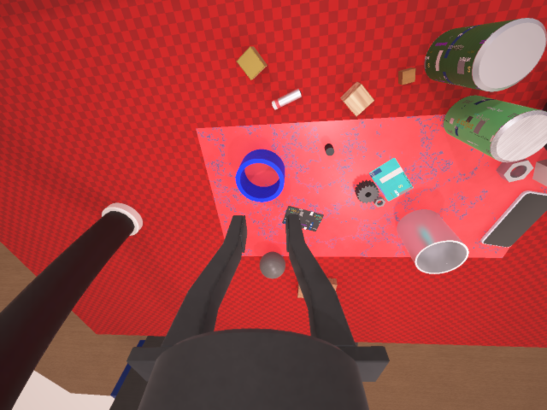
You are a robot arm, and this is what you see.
Report fingertip-to-can at column 487, row 54 range.
A. 65 centimetres
B. 30 centimetres
C. 14 centimetres
D. 140 centimetres
B.
whats the distance to the cube at column 357, row 98 from the gripper fingers
A. 69 centimetres
B. 44 centimetres
C. 29 centimetres
C.
sideways offset the gear vs gripper
A. 19 centimetres to the left
B. 19 centimetres to the right
B.
Left of the end effector or right of it, where's the cap?
A. left
B. right
B.
